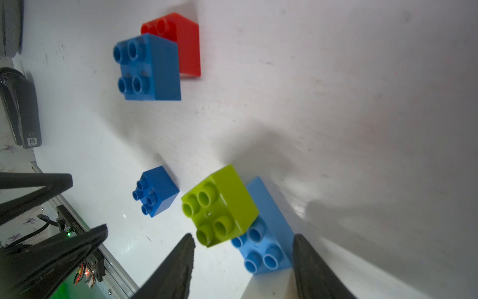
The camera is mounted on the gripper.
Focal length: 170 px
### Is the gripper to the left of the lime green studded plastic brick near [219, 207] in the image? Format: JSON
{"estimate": false}

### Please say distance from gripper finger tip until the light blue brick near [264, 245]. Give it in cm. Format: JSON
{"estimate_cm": 1.5}

